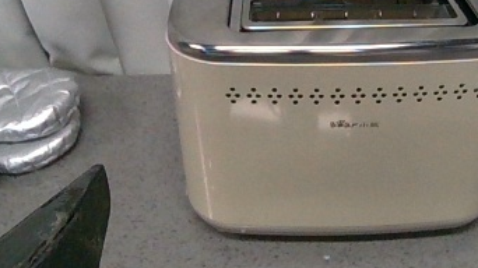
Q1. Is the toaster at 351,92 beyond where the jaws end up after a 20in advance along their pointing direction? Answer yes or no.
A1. No.

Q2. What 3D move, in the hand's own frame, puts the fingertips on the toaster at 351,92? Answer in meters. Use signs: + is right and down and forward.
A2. 0.035, 0.128, 0.218

